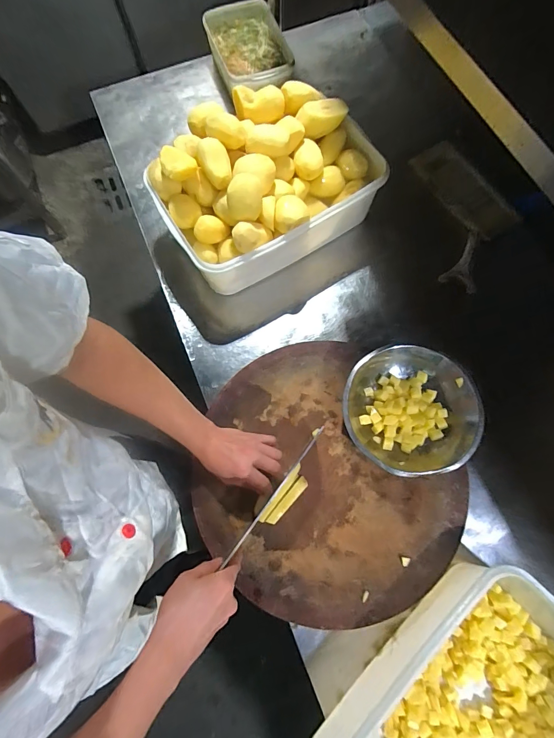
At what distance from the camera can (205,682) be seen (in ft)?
4.228

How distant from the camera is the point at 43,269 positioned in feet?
1.005

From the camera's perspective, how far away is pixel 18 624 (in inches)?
10.14

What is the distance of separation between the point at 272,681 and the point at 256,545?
42.96 inches

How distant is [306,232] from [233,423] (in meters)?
0.384

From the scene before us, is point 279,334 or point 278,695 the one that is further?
point 278,695

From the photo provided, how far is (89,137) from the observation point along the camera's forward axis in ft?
5.971

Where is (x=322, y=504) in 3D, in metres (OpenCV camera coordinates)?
(0.071, 0.215, 0.558)

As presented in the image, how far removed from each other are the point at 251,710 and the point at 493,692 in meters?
1.054

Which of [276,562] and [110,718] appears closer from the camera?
[110,718]

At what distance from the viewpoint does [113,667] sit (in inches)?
18.59

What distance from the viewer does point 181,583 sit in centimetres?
41.8

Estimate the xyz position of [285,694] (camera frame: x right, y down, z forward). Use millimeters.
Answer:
(28, 1129, 1220)

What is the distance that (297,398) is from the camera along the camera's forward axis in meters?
0.612

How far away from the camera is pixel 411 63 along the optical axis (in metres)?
0.826

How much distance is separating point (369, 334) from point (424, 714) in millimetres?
621

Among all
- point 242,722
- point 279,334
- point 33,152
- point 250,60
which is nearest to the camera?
point 279,334

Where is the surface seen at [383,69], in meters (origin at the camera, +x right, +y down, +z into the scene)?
(0.263, -0.738, 0.867)

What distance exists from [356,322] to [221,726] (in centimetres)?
147.6

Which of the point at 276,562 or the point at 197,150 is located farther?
the point at 197,150

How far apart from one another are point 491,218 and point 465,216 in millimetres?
54

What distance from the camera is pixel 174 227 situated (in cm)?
66.2

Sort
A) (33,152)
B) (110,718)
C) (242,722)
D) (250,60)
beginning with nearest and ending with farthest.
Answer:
(110,718)
(250,60)
(242,722)
(33,152)
